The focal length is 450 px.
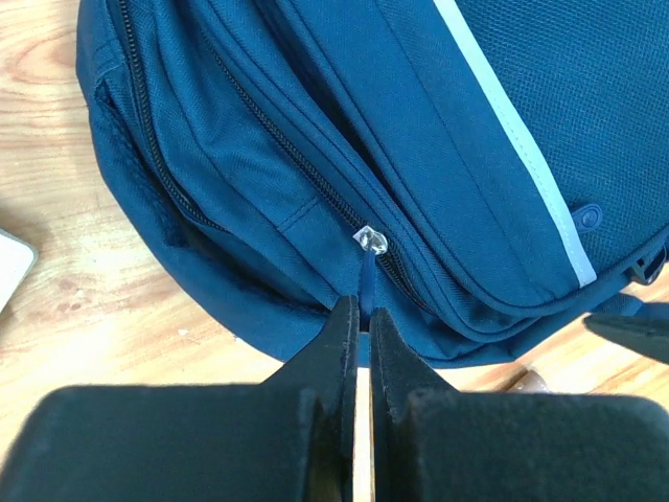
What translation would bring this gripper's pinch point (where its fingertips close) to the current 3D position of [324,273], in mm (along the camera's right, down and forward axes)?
(-14, -11, 30)

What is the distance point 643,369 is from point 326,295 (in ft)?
1.071

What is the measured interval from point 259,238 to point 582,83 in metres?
0.154

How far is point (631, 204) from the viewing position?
20.9 centimetres

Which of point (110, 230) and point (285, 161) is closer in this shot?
point (285, 161)

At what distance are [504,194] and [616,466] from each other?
0.562ft

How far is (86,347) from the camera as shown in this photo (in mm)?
230

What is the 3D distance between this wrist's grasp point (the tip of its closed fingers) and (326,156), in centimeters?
5.8

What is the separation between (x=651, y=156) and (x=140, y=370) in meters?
0.278

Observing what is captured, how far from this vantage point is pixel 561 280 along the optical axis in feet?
0.674

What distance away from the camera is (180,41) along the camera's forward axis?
0.532 feet

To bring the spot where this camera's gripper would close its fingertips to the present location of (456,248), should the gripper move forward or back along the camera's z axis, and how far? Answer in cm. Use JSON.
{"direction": "forward", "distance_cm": 3.4}

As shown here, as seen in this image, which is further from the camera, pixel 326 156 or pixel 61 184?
pixel 61 184

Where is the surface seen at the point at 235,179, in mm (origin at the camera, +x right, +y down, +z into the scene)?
(-37, -27, 174)

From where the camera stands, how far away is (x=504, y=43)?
0.177 metres

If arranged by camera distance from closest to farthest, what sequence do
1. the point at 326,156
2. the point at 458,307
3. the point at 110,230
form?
the point at 326,156 → the point at 458,307 → the point at 110,230

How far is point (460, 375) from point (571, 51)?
0.675 feet

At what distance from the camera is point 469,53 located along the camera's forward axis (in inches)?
6.78

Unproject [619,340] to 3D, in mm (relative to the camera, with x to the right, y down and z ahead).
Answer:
(119, 37, 179)

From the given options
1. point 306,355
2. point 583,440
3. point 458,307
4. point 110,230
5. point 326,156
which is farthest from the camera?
point 110,230

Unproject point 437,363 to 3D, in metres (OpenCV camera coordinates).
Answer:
(0.050, 0.055, 0.216)

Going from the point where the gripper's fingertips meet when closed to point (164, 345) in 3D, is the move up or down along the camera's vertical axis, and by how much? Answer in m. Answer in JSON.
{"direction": "down", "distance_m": 0.029}

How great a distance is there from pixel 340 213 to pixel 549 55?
11.1 centimetres

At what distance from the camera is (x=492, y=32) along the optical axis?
175 mm

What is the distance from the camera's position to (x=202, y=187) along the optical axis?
0.173 m

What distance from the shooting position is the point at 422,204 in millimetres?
175

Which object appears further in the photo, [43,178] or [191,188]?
[43,178]
